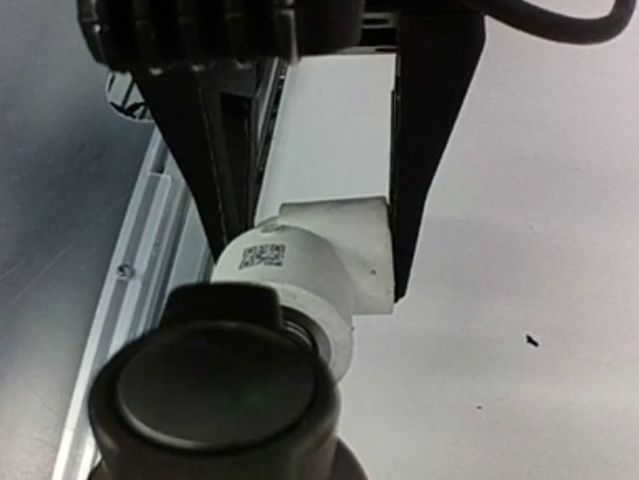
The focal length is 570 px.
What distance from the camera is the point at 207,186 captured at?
149 mm

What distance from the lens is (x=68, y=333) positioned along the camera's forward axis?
0.387 meters

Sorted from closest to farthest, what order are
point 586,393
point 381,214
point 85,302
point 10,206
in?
point 381,214, point 586,393, point 85,302, point 10,206

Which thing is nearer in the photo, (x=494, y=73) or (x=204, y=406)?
(x=204, y=406)

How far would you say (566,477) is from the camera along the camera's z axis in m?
0.344

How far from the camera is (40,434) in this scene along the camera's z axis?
1.164ft

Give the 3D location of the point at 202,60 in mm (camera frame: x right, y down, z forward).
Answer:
(-13, -20, 59)

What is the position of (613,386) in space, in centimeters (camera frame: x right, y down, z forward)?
(21.3, 10.6, 36.8)

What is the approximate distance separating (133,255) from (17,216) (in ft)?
0.390

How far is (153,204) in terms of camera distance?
0.428 metres

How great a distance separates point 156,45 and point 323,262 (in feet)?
0.285

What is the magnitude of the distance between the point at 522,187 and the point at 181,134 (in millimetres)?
356

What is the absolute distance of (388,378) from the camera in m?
0.380

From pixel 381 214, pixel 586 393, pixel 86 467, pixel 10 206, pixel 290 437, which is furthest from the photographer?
pixel 10 206

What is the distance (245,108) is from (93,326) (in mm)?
270

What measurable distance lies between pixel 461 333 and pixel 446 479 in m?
0.101

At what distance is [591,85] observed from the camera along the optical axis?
48.0cm

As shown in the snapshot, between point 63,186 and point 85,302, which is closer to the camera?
point 85,302

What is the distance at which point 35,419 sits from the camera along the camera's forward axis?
0.359 m

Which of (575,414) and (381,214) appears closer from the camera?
(381,214)

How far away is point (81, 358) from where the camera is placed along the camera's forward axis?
37.9 cm

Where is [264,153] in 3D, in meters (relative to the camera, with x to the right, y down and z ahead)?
(-0.045, -0.071, 0.458)

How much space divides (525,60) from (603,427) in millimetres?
327
